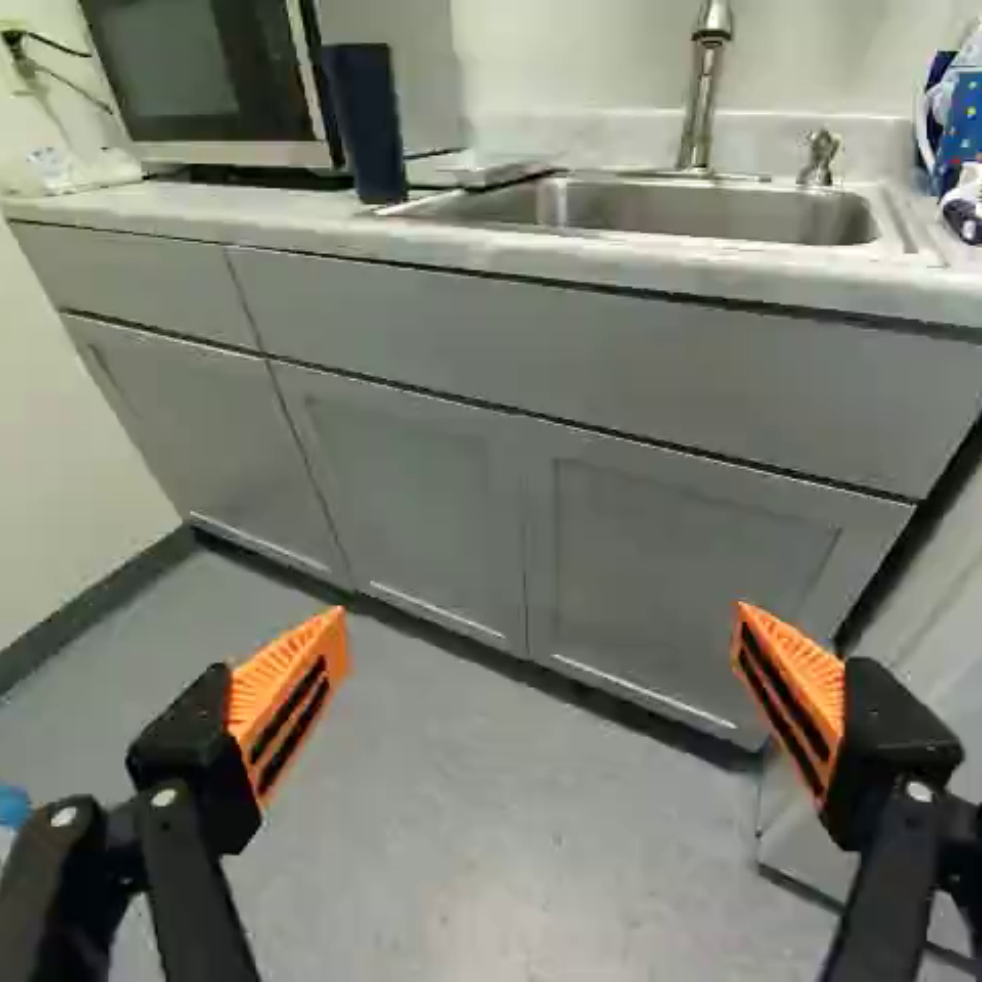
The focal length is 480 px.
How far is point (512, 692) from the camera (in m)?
0.907
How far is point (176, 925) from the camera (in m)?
0.080
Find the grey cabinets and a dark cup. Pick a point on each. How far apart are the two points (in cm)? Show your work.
Grey cabinets: pixel (416, 492), depth ≈ 72.6 cm
Dark cup: pixel (365, 123), depth ≈ 57.7 cm
Gap in the image plane ≈ 44.3 cm
Depth gap = 72.6 - 57.7 = 14.9 cm
Total distance = sqrt(gap in the image plane^2 + depth gap^2) = sqrt(44.3^2 + 14.9^2) = 46.7 cm
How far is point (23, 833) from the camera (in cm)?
9.4
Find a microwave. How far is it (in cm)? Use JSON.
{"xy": [203, 78], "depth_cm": 68.6}
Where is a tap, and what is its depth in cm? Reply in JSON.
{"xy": [702, 86], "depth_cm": 67.2}
